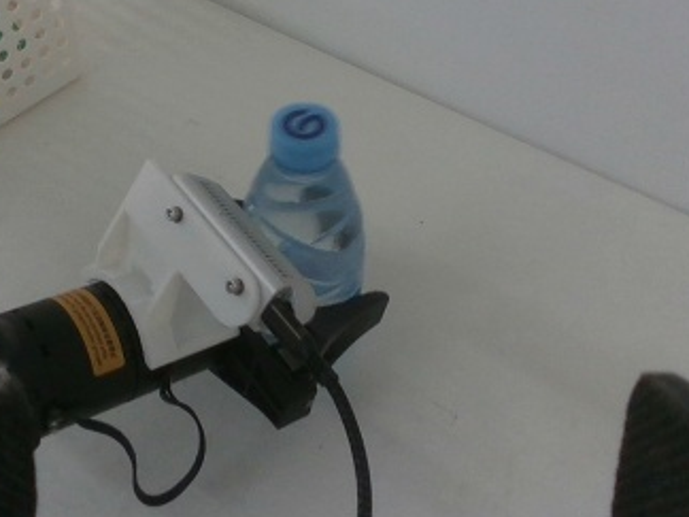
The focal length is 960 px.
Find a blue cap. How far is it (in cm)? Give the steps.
Pixel: (305, 126)
Opposite edges: (271, 137), (339, 137)
Apparent span = 339 - 271 = 68 px
Physical span ≈ 2.9 cm
Depth = focal length * physical span / apparent span = 960 * 2.9 / 68 = 40.9 cm
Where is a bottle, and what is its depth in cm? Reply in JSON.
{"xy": [300, 198], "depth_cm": 42.4}
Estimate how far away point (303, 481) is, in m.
0.484
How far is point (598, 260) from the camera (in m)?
0.586
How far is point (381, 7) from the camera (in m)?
0.660
